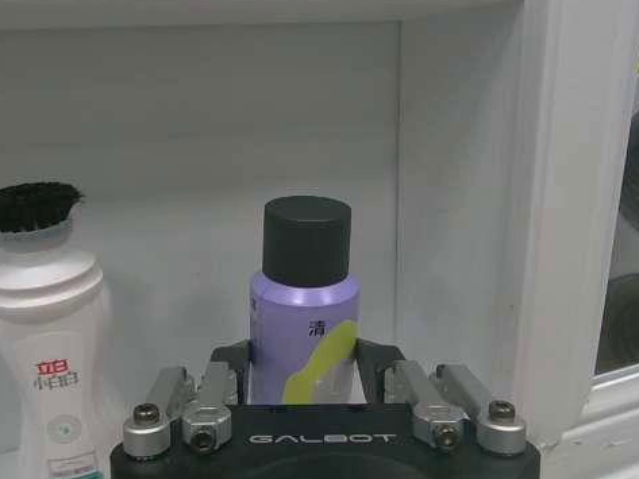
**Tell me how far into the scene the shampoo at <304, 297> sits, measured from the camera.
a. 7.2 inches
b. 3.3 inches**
a

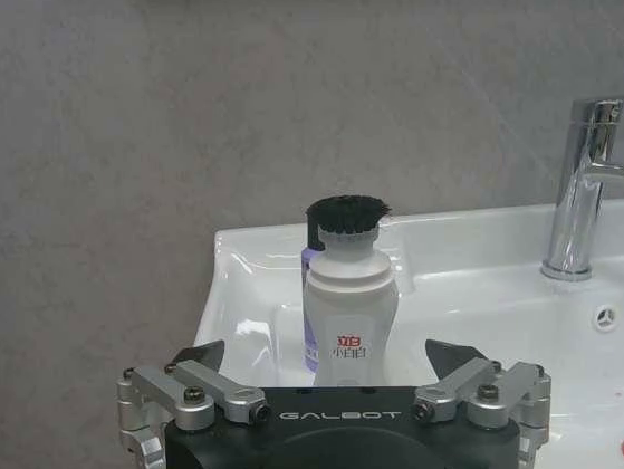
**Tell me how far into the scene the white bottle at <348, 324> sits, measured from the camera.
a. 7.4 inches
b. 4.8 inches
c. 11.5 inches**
a

